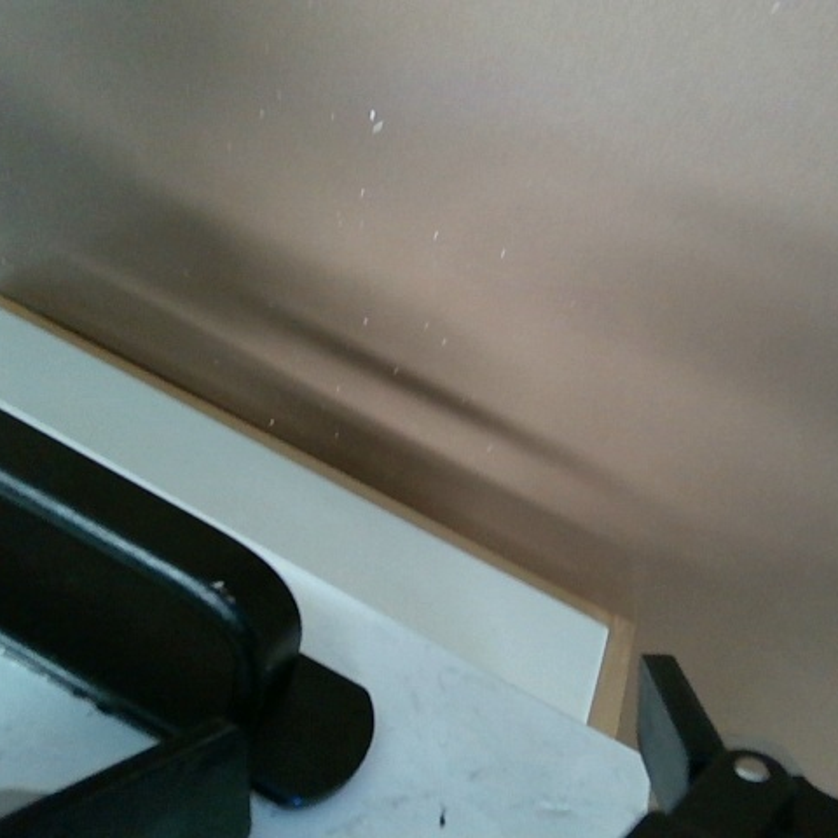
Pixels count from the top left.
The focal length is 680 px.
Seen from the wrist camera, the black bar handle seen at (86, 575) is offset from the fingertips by 7.9 centimeters to the left.
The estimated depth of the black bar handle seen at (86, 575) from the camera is 14.8 centimeters.
